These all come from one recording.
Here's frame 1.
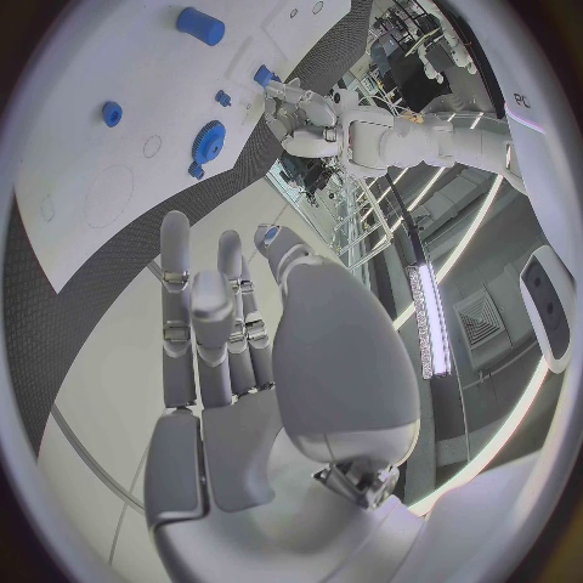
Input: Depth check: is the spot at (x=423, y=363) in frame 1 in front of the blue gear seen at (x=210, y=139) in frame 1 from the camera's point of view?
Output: no
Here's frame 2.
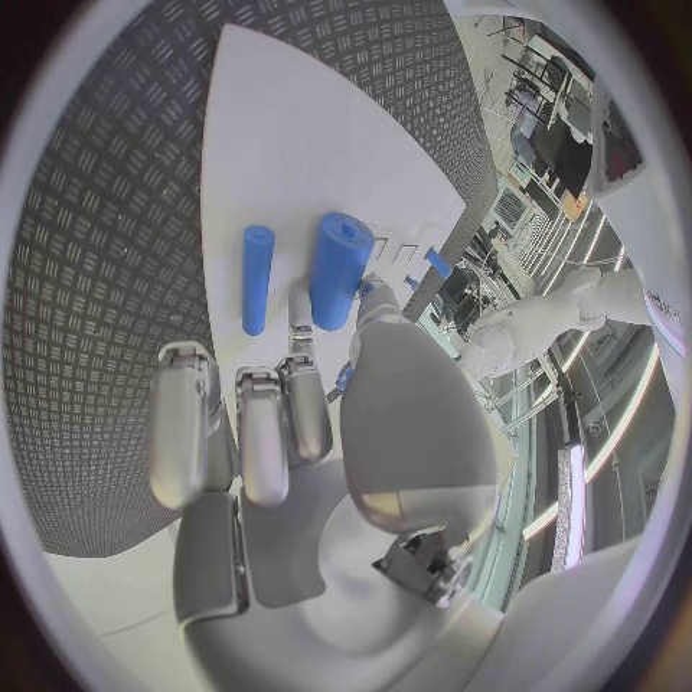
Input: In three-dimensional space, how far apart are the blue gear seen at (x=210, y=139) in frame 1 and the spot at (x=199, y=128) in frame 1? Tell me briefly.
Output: Approximately 2.3 centimeters.
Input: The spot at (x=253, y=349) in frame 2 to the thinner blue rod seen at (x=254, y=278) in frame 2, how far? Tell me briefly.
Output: Approximately 7.0 centimeters.
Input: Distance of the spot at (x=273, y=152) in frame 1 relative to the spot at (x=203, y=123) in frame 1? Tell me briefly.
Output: 47.8 centimeters
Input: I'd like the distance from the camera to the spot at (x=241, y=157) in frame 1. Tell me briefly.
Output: Estimated at 35.9 centimeters.
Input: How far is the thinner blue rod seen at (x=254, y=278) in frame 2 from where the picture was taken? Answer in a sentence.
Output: Its depth is about 8.4 centimeters.
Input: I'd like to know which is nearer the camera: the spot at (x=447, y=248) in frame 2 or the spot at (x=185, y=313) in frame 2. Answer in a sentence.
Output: That would be the spot at (x=185, y=313) in frame 2.
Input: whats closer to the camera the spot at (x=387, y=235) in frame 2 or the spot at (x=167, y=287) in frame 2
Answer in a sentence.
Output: I'd say the spot at (x=167, y=287) in frame 2.
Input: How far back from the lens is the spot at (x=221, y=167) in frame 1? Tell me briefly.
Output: Estimated at 30.7 centimeters.
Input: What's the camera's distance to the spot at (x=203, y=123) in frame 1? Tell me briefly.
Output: 16.1 centimeters from the camera.
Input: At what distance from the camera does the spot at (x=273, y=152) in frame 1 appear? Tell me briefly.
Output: Depth: 55.9 centimeters.
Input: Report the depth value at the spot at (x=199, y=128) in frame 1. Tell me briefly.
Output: Roughly 16.3 centimeters.
